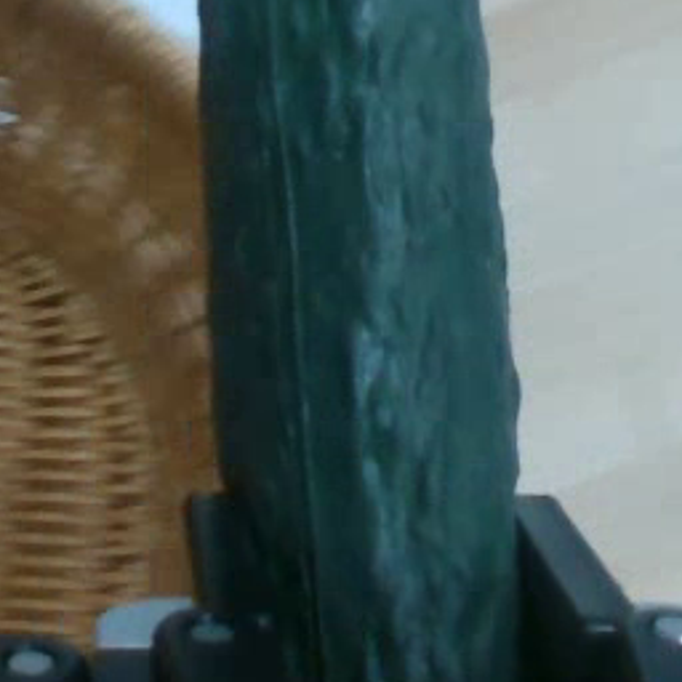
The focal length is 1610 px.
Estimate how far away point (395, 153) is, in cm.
16.0
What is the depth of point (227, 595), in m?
0.15
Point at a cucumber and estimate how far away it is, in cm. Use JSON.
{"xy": [358, 294], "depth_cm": 15.7}
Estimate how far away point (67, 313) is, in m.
0.40
